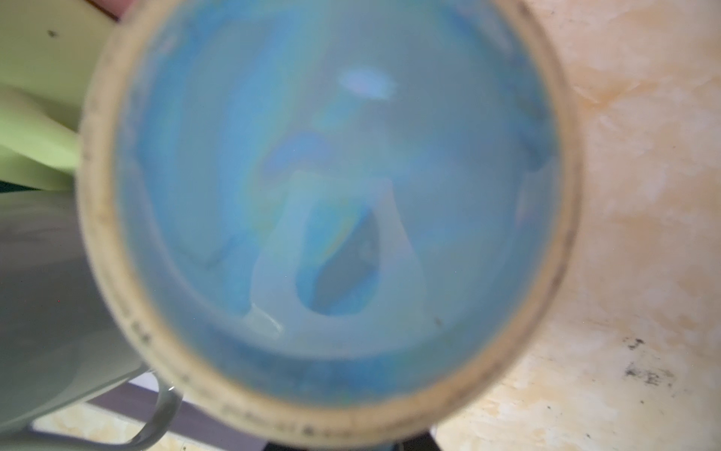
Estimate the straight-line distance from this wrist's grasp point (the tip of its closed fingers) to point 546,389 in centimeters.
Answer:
13.3

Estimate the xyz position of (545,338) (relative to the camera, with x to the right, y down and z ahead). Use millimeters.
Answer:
(115, 67, 150)

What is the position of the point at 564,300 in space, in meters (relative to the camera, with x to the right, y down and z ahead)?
(0.127, 0.046, 0.150)

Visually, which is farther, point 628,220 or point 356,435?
point 628,220

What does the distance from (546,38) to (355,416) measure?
0.22 meters

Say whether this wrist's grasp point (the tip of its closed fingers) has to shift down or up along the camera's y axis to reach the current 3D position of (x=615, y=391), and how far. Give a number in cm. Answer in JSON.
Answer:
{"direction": "down", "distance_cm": 4.3}

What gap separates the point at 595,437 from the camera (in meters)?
0.14

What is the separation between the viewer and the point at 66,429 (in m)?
0.16

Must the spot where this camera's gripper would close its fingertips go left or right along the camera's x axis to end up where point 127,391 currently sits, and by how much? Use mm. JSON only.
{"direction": "left", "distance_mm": 140}

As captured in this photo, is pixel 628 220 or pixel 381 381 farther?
pixel 628 220

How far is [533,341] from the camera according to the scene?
15.0cm

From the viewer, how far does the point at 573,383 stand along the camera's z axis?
14.7 cm

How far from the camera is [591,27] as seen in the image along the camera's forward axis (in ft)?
0.52

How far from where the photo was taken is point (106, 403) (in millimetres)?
153

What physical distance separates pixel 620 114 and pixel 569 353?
0.454 feet

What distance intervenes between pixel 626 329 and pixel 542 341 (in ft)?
0.16

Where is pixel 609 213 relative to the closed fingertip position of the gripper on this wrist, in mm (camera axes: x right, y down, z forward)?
(155, -52, 56)

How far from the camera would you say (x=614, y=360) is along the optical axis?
5.78 inches

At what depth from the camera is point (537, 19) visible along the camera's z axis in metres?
0.16

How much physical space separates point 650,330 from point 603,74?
145 mm

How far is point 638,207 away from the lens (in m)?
0.15

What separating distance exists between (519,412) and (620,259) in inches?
4.07

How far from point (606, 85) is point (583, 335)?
0.469ft

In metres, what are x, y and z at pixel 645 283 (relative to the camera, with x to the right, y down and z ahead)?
(0.173, 0.036, 0.148)
